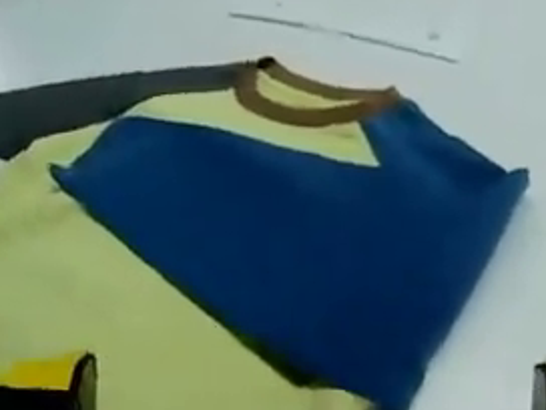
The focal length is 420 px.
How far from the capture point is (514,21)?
38.1 centimetres

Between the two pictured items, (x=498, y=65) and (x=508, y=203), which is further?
(x=498, y=65)

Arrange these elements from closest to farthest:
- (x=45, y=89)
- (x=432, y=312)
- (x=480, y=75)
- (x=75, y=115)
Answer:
(x=432, y=312), (x=480, y=75), (x=75, y=115), (x=45, y=89)

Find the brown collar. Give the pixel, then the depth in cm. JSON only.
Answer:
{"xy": [312, 97], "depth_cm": 31.7}

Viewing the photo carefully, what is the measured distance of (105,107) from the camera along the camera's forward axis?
1.197ft

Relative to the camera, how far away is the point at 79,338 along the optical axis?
0.656 feet

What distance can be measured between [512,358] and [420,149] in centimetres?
14.3

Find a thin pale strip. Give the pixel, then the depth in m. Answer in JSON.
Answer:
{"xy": [344, 33], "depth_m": 0.398}

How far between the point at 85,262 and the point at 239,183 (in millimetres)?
106

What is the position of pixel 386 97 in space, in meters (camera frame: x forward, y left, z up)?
(0.295, -0.082, 0.078)

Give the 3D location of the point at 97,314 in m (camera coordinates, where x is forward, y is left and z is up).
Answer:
(0.210, 0.094, -0.060)

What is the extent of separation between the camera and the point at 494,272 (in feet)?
0.619

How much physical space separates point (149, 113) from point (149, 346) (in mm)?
200

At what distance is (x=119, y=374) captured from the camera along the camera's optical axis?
184 millimetres

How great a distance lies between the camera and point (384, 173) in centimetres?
24.5

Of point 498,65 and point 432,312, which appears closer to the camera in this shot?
point 432,312

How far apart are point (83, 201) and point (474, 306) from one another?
0.242 metres

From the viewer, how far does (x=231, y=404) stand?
167mm

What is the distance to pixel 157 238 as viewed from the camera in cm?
23.6
